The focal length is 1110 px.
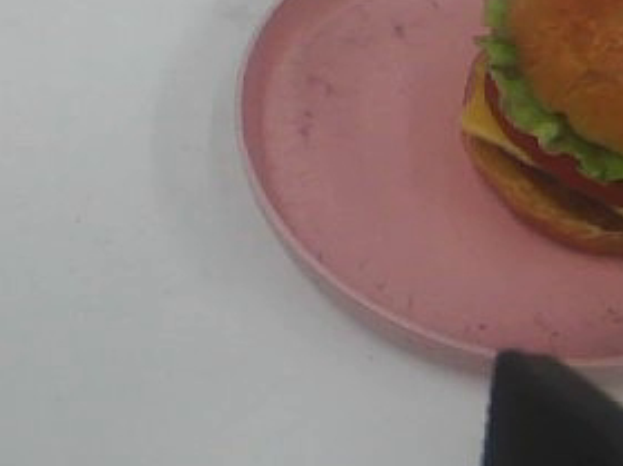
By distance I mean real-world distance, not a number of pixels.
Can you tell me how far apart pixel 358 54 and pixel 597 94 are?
5.13 inches

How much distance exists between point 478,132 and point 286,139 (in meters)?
0.082

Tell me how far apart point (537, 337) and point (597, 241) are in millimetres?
39

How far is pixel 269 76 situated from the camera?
1.487 feet

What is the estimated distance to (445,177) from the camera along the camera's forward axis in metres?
0.438

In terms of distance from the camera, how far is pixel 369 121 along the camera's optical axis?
0.452 metres

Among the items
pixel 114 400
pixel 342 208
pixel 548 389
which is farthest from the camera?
pixel 342 208

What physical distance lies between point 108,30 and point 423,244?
169 millimetres

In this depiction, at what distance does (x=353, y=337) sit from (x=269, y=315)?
0.031 meters

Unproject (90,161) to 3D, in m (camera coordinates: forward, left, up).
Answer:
(0.440, 0.088, 0.028)

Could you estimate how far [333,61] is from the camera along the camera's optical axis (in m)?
0.468

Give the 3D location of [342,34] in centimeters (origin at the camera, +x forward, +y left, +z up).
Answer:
(47.4, -1.3, 8.5)

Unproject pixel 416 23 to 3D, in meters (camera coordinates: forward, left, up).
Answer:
(0.481, -0.045, 0.090)

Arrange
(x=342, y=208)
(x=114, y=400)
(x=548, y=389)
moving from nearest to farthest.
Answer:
(x=548, y=389) < (x=114, y=400) < (x=342, y=208)

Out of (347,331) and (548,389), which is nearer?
(548,389)

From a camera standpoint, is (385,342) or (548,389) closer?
(548,389)

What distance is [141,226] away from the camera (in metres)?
0.425

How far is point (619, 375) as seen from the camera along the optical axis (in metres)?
0.401

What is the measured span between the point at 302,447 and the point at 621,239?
0.129 m

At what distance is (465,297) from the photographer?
40.8 cm

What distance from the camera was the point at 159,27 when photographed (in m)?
0.480

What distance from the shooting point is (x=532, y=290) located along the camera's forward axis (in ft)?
1.346

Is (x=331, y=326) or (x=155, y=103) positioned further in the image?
(x=155, y=103)
